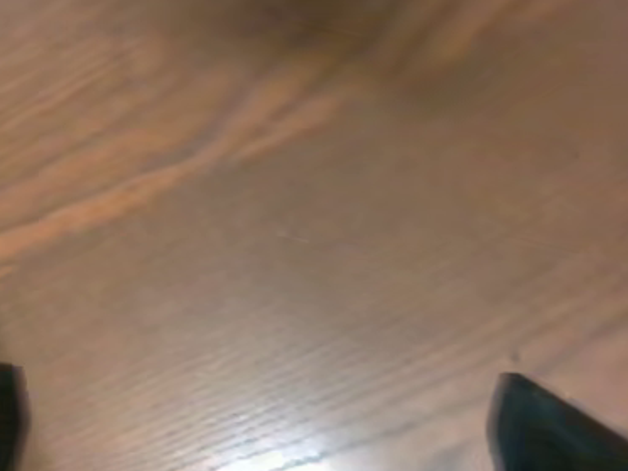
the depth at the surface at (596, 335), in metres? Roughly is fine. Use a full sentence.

The surface at (596, 335) is at a depth of 0.29 m.

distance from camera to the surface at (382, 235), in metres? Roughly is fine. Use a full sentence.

Relative to the camera, the surface at (382, 235) sits at a depth of 0.29 m.

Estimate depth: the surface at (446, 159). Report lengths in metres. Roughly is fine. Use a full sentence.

The camera sees the surface at (446, 159) at a depth of 0.29 m.

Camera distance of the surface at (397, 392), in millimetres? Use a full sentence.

The depth of the surface at (397, 392) is 290 mm.

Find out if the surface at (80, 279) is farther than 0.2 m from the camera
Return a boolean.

true

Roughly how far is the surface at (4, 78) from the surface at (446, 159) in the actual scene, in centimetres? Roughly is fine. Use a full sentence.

A string stretched from the surface at (4, 78) to the surface at (446, 159) would measure 25 cm.

